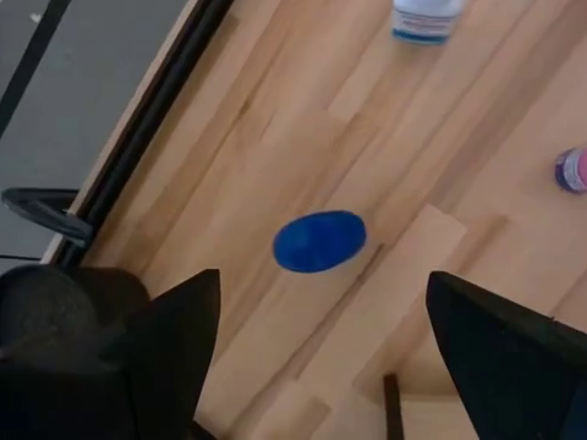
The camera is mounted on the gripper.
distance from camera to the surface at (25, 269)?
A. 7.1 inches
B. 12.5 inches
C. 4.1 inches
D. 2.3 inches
B

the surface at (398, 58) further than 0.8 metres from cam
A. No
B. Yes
A

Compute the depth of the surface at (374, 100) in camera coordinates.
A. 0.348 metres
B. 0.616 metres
A

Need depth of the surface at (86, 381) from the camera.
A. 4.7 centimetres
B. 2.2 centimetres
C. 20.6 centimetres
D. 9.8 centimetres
A

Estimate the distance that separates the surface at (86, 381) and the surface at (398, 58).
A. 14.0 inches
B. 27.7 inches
A

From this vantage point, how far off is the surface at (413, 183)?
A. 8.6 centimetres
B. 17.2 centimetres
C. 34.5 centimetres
C

